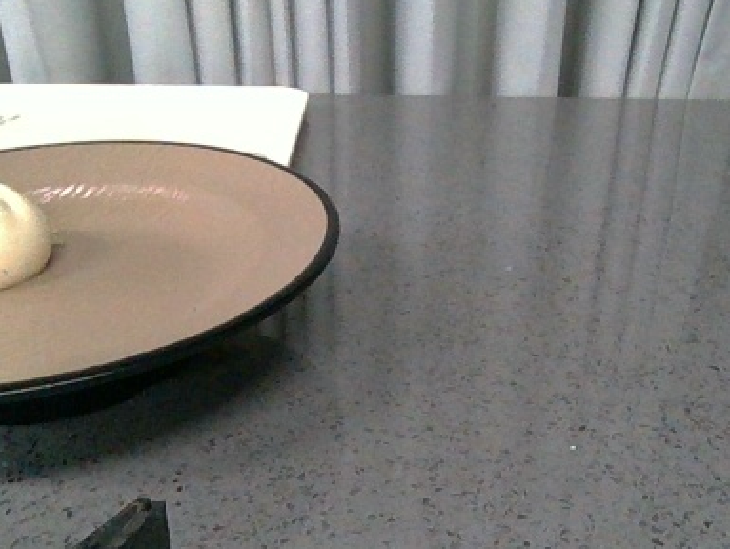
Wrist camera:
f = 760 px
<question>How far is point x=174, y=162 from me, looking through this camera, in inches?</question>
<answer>14.7 inches</answer>
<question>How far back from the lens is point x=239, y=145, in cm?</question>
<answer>55.0 centimetres</answer>
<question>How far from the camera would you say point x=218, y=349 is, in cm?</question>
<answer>30.5 centimetres</answer>
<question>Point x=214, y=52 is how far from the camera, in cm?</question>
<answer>72.0 centimetres</answer>
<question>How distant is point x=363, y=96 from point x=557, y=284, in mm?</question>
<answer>402 millimetres</answer>
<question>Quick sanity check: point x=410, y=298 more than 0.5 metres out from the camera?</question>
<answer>nope</answer>
